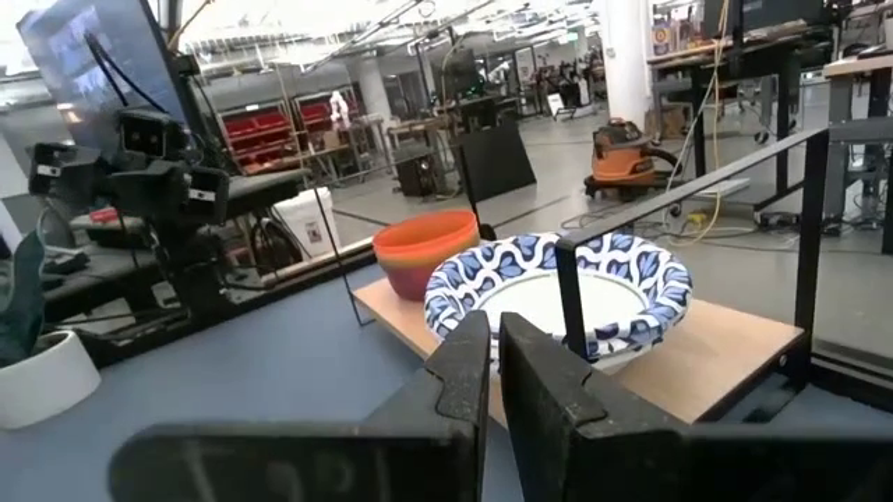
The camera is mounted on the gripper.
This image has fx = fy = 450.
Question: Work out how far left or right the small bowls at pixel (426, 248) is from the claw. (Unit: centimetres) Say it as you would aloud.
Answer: four centimetres to the left

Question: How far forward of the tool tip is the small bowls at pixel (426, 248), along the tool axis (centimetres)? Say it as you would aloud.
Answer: thirty-six centimetres

